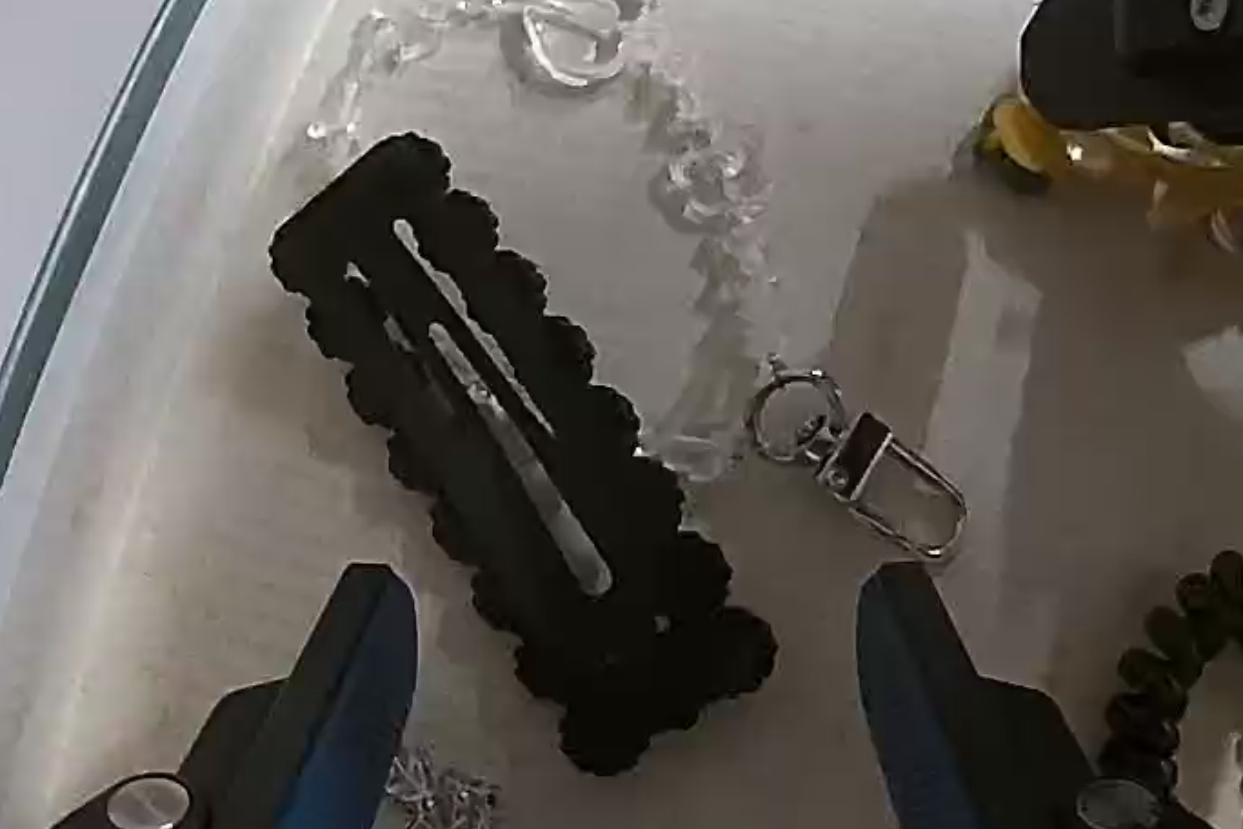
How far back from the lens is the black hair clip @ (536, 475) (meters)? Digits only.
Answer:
0.132
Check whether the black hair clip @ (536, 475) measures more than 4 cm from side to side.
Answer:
No.
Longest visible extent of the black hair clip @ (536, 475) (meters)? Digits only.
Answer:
0.080
